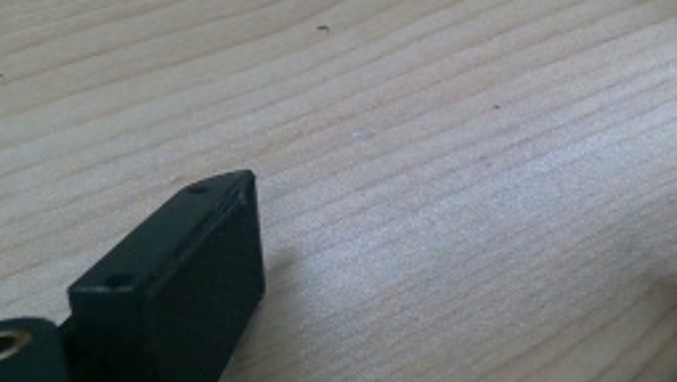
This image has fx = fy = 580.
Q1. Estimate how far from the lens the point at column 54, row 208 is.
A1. approximately 121 mm

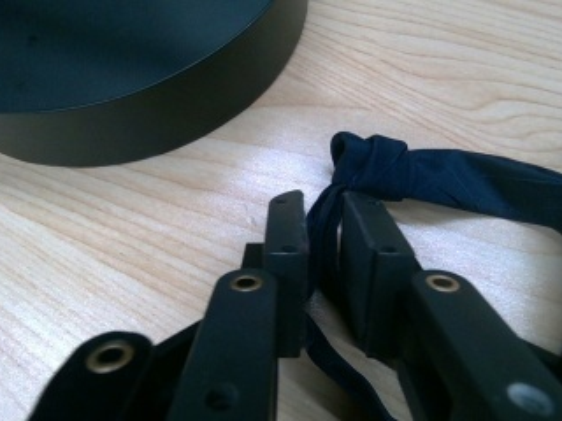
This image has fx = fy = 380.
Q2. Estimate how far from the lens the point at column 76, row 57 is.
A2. approximately 144 mm

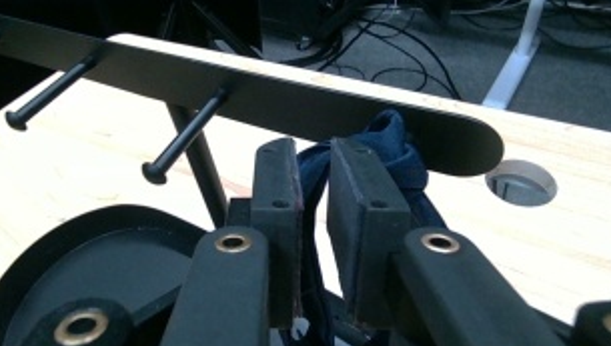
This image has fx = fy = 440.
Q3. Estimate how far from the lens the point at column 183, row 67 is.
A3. approximately 152 mm

